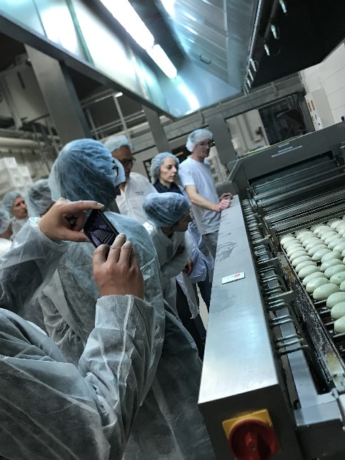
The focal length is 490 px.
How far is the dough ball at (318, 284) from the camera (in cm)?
193.3
